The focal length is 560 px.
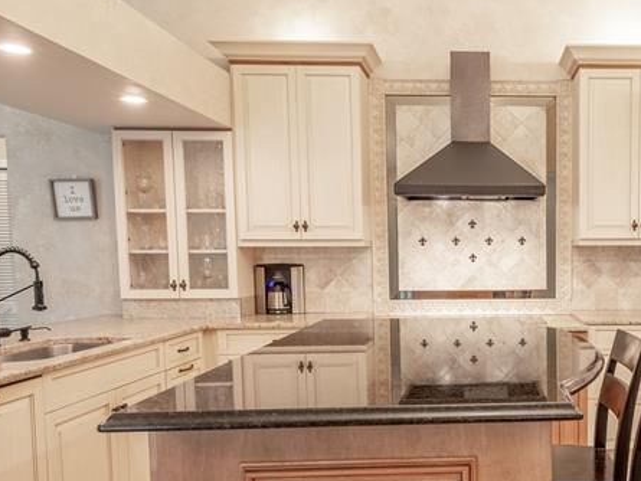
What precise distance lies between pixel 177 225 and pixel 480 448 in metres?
3.17

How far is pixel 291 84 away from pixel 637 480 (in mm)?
3164

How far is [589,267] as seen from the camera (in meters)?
3.62

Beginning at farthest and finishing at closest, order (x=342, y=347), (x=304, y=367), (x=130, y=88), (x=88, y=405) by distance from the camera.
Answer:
(x=130, y=88) → (x=88, y=405) → (x=342, y=347) → (x=304, y=367)

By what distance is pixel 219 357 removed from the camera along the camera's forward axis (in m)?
3.64

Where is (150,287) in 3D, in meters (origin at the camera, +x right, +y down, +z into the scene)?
(-1.03, 0.34, 4.06)

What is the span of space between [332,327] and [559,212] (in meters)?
2.10

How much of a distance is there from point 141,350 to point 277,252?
1.43 meters

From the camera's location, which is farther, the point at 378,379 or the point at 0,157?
the point at 0,157

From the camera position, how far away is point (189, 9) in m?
4.33

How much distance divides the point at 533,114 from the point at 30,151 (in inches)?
132

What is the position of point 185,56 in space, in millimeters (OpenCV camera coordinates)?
(-651, -966, 3416)

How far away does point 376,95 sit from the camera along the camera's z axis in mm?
3998

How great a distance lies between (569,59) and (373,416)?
3290 millimetres

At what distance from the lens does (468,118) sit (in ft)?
11.9

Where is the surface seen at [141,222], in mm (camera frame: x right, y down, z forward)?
(-1076, -87, 4111)

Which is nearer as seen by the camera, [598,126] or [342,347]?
[342,347]

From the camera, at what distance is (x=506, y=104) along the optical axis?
380 cm

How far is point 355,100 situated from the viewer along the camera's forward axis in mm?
3716

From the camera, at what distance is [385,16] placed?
13.2ft

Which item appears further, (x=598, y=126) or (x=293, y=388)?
(x=598, y=126)

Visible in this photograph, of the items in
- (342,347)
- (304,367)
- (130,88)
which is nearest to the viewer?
(304,367)

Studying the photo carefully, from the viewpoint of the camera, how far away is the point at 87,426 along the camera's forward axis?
2.55 m
